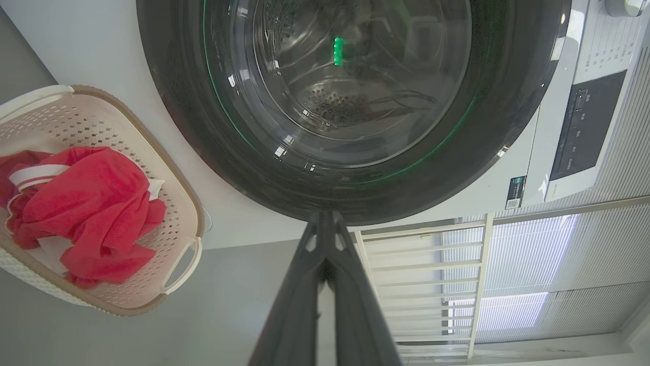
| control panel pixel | (579, 132) |
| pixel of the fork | Not in view. |
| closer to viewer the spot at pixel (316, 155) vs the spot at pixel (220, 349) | The spot at pixel (316, 155). |
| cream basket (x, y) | (153, 168) |
